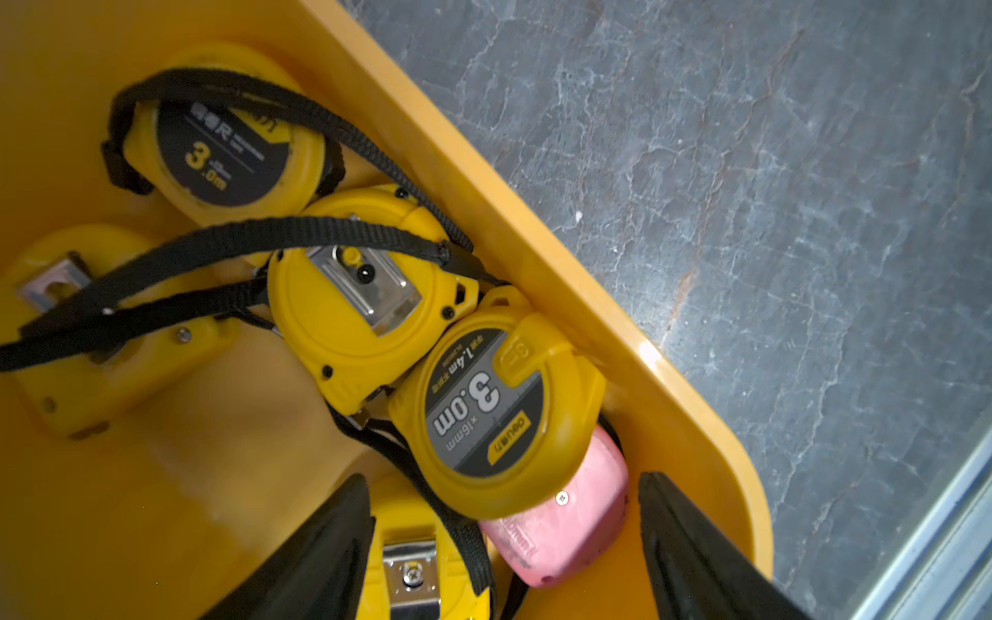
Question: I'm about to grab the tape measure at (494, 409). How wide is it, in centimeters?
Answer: That'd be about 5.8 cm.

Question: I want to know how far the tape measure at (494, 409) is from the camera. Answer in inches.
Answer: I'd say 3.9 in.

